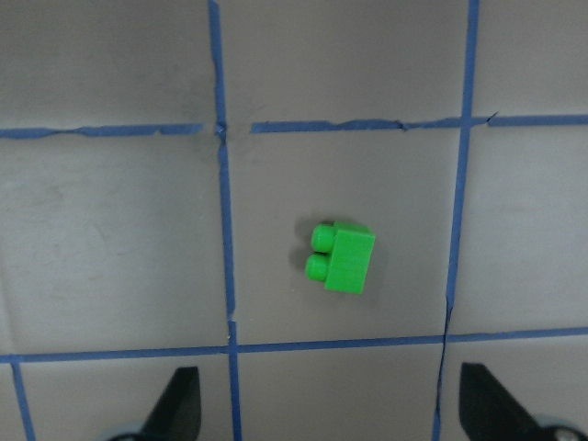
depth to the green brick at 340,258:
41.4 cm.
depth to the point at 504,233:
44.8 cm.
further back: the point at 373,25 or the point at 207,274:
The point at 207,274.
